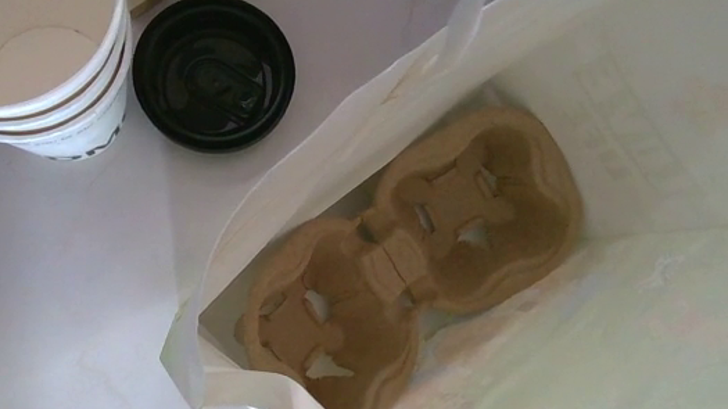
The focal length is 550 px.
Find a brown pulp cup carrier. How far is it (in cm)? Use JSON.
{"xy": [472, 218], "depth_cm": 32.8}
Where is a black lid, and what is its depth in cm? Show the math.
Position in the image: (212, 76)
Endpoints: (157, 16), (270, 130)
Apparent size = √((270 − 157)² + (130 − 16)²) = 161 px
Physical size ≈ 8.9 cm
Distance = focal length × physical size / apparent size = 550 × 8.9 / 161 = 30.4 cm
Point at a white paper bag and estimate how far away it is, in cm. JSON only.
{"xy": [633, 46], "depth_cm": 23.5}
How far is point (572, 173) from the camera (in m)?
0.298
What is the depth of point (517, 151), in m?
0.305
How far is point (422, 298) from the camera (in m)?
0.306
